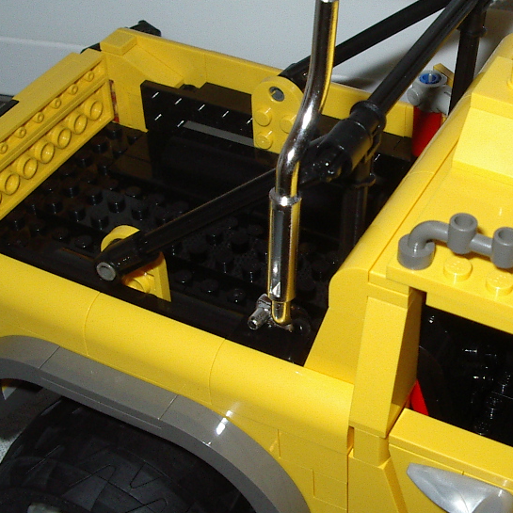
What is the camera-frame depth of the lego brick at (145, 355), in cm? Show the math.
Edge pixels: (86, 320), (211, 369)
Physical size parallel to the image plane ≈ 3.0 cm
Size in the image = √((211 − 86)² + (369 − 320)²) = 134 px
Focal length ≈ 1060 px
Distance from the camera = focal length × physical size / size in the image = 1060 × 3.0 / 134 = 23.7 cm
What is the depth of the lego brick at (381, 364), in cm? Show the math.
Edge pixels: (396, 304), (377, 435)
Physical size parallel to the image plane ≈ 2.6 cm
Size in the image = √((396 − 377)² + (435 − 304)²) = 132 px
Distance from the camera = focal length × physical size / size in the image = 1060 × 2.6 / 132 = 20.9 cm
